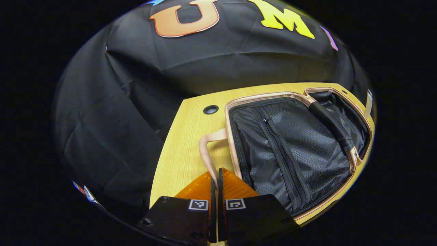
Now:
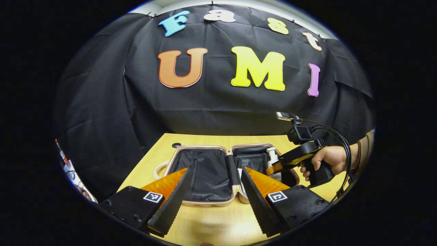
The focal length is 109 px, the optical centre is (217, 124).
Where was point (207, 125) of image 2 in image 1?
[245, 75]
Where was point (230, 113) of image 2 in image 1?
[272, 56]
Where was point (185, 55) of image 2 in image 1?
[188, 6]
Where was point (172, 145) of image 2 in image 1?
[204, 111]
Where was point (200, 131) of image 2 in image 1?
[236, 84]
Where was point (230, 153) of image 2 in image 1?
[312, 99]
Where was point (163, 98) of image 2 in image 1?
[170, 52]
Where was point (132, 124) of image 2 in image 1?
[133, 105]
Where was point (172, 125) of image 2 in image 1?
[192, 86]
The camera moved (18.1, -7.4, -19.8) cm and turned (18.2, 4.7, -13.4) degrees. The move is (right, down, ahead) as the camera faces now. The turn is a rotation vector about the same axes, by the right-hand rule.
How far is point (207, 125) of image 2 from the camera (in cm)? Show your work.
In image 1: (245, 75)
Lens distortion: too large to triangulate
Estimated depth ≈ 67.1 cm
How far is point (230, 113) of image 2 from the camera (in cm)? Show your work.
In image 1: (272, 56)
Lens distortion: too large to triangulate
Estimated depth ≈ 62.6 cm
